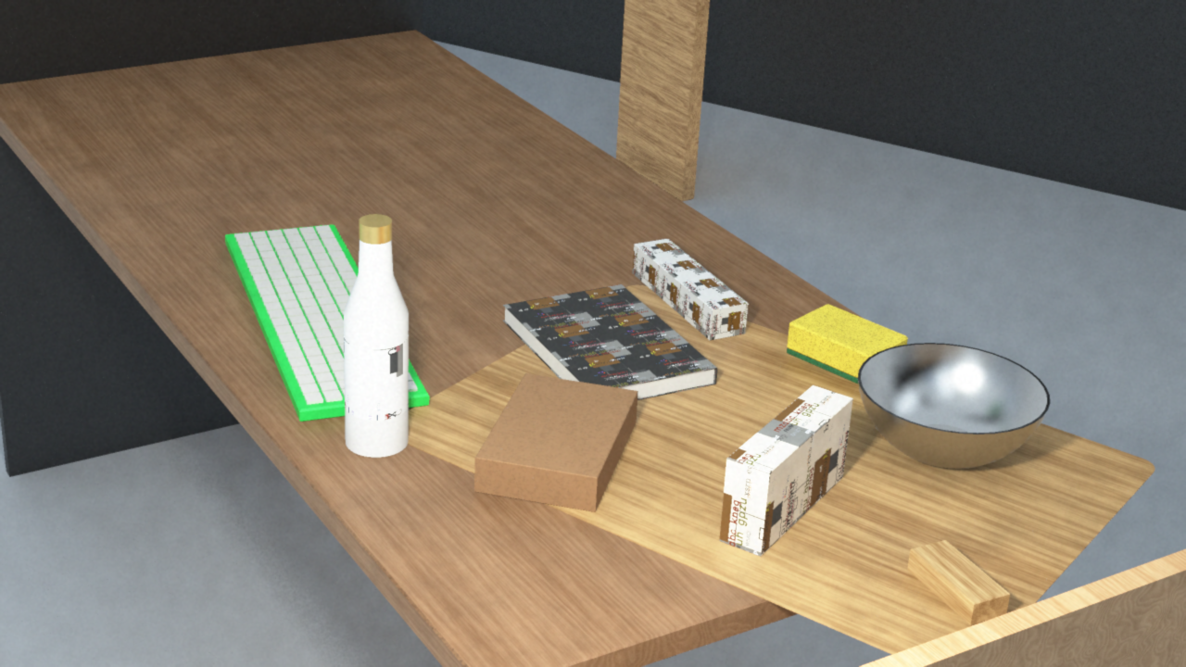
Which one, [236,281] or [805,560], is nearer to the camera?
[805,560]

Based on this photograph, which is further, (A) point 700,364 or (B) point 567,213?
(B) point 567,213

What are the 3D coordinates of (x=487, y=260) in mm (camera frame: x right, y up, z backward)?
(-123, 85, -2158)

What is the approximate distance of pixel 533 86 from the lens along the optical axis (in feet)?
15.145

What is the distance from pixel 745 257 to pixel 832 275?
152.2 cm

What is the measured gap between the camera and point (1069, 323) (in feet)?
11.638

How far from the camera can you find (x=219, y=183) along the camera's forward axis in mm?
2325

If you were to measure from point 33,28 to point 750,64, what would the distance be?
2.220m

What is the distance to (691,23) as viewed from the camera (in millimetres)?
3823

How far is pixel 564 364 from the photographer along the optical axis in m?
1.891

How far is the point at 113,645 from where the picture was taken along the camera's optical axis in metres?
2.507

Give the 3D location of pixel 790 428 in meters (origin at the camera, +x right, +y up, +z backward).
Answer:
(0.178, -0.085, -1.658)

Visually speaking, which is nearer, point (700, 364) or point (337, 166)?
point (700, 364)

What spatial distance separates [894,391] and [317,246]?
2.285ft

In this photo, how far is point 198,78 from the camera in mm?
2672

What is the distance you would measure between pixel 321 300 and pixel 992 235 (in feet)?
7.324

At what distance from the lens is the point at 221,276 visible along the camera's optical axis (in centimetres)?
208.6

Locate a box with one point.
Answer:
(557, 442)
